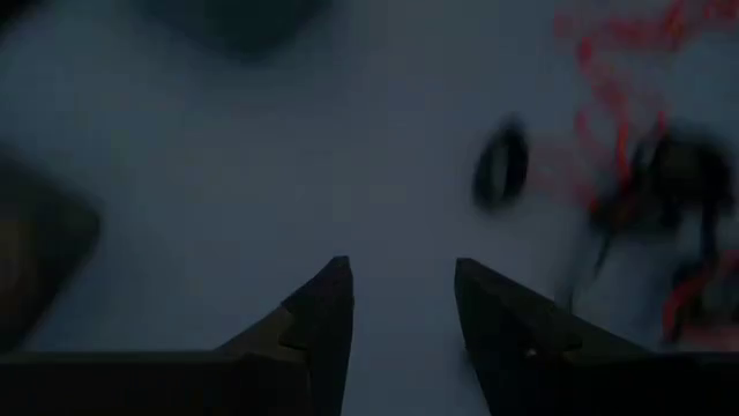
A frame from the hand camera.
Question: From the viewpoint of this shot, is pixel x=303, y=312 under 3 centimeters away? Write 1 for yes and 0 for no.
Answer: 0

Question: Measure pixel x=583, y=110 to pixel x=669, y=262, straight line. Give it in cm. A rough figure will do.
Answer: ~11 centimeters

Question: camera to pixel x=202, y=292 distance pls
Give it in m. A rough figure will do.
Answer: ~0.22 meters

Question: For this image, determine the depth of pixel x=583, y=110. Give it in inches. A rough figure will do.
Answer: ~10 inches

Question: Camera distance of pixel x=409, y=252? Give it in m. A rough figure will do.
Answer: ~0.23 meters

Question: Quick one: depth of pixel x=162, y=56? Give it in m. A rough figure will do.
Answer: ~0.27 meters

